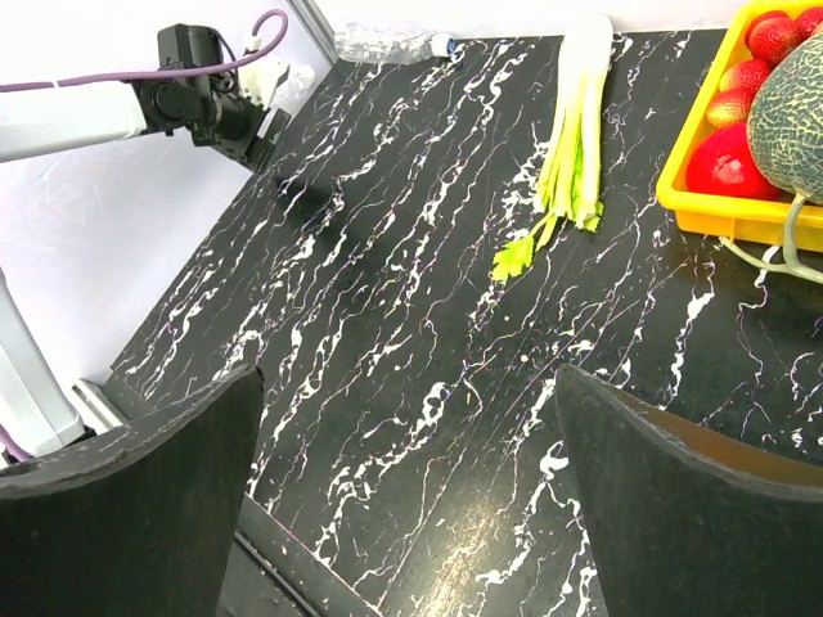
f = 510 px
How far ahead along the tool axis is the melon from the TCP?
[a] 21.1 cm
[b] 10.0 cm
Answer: [a] 21.1 cm
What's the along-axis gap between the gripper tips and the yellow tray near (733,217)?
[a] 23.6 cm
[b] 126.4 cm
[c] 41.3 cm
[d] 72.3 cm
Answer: [a] 23.6 cm
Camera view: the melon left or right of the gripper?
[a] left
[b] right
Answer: [b] right
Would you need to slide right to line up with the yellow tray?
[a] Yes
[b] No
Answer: [a] Yes
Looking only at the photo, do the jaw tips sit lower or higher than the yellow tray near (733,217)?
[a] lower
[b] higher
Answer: [a] lower
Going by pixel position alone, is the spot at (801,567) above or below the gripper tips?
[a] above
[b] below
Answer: [b] below
